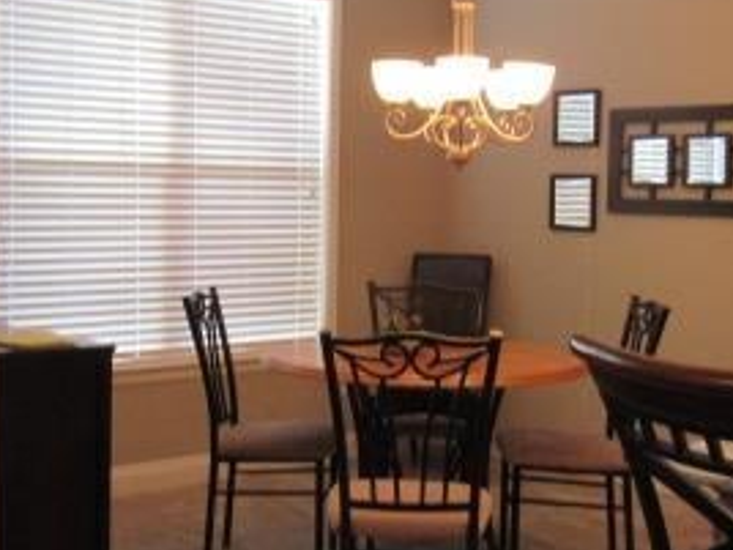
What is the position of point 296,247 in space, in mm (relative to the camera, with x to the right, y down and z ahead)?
(-336, -133, 5682)

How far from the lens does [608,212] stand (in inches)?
214

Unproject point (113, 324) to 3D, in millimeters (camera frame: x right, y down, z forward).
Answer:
(-1072, 207, 4999)

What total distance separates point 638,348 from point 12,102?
2.56 m

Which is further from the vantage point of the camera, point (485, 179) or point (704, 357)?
point (485, 179)

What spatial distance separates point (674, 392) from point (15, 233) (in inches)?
143

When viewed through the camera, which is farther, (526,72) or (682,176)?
(682,176)

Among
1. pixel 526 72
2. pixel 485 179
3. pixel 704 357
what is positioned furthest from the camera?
pixel 485 179

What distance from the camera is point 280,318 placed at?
5.64 metres

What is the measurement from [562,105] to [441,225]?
0.97 m

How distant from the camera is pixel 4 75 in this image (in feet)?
15.1

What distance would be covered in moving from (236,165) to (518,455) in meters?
2.05

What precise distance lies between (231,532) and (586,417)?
1884 mm

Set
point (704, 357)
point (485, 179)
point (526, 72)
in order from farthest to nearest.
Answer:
point (485, 179) → point (704, 357) → point (526, 72)

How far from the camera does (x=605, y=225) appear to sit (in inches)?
215

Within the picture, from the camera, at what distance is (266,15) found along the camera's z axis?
5.44 metres

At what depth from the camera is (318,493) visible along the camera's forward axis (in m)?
4.05

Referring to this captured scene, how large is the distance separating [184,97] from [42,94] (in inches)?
27.1

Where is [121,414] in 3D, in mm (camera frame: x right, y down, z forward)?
(-1037, 588, 5018)

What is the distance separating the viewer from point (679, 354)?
5.15 m

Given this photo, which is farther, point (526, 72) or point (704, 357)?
point (704, 357)

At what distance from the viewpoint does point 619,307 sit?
5.39m

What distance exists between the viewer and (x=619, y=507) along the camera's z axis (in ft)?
15.2
